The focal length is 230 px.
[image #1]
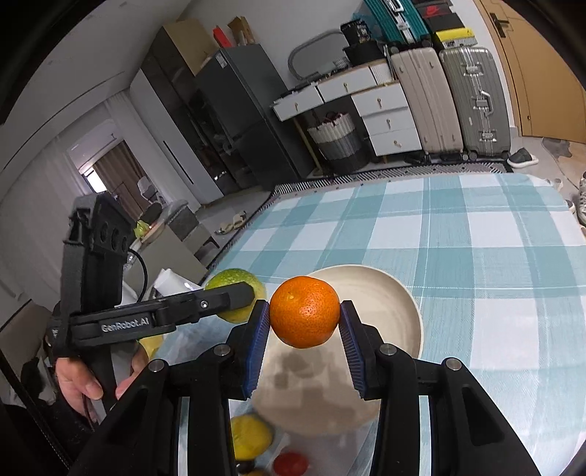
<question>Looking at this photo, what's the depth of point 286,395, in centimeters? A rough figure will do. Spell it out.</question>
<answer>Twenty centimetres</answer>
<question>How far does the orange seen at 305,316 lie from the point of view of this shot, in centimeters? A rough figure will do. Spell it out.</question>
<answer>Eleven centimetres</answer>
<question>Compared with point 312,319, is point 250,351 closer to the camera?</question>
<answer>Yes</answer>
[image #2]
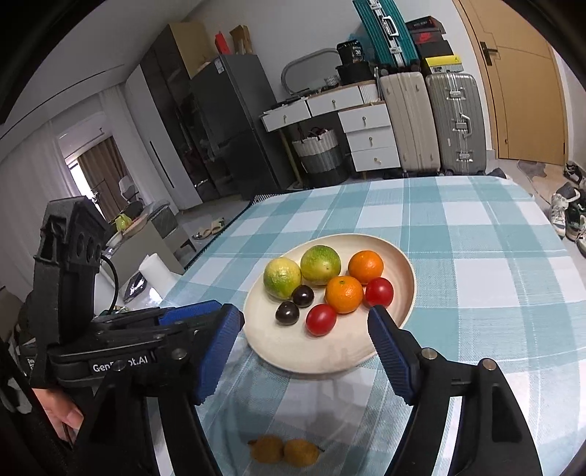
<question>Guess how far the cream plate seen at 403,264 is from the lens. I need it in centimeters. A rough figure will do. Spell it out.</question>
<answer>Twenty-three centimetres</answer>
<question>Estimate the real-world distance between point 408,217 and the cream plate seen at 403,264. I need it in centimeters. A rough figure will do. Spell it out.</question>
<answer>Thirteen centimetres</answer>
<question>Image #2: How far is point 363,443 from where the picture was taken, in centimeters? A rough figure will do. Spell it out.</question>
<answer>Twelve centimetres</answer>
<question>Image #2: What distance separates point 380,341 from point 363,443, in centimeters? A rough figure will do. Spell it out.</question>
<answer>Eleven centimetres</answer>
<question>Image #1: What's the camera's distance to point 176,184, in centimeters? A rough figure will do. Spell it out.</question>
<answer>Two hundred seventy-eight centimetres</answer>
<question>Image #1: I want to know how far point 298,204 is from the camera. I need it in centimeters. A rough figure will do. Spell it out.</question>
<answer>Fifty-three centimetres</answer>
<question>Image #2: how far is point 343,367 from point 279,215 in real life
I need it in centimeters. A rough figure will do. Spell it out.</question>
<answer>Forty centimetres</answer>
